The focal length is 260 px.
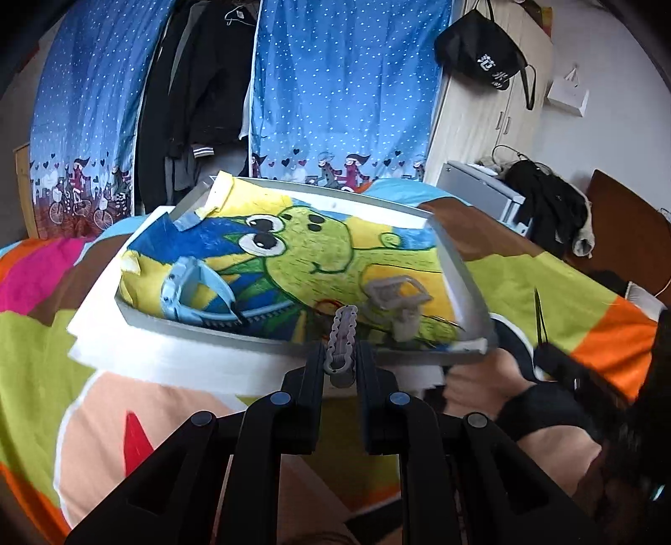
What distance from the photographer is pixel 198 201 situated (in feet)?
0.961

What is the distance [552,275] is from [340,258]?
0.464 meters

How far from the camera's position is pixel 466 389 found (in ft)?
0.731

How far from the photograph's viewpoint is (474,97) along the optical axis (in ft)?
2.509

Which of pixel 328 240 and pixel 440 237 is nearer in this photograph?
pixel 328 240

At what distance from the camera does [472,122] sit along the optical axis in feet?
2.753

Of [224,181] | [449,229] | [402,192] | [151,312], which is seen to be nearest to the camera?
[151,312]

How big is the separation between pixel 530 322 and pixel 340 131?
0.781 m

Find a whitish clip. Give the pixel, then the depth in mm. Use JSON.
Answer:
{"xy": [396, 298], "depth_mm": 226}

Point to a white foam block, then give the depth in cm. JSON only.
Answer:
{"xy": [126, 347], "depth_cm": 15.7}

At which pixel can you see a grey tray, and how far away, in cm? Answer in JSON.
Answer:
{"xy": [461, 272], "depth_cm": 29.6}

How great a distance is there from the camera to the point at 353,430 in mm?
178

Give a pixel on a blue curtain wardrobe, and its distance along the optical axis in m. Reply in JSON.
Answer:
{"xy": [344, 96], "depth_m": 0.687}

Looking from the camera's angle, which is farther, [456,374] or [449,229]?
[449,229]

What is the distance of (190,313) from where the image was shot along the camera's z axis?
0.554 feet

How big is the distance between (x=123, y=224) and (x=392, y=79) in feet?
2.833

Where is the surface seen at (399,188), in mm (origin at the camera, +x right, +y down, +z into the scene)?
(132, -200, 515)

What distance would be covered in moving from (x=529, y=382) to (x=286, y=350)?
0.297 m

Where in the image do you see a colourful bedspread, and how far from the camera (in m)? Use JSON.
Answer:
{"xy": [545, 285], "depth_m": 0.370}

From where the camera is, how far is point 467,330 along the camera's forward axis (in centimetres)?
25.4

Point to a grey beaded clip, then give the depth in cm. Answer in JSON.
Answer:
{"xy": [343, 336], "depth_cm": 12.4}

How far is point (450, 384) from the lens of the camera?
0.745 feet

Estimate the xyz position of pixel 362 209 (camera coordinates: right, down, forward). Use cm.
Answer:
(3.8, -10.7, 36.9)
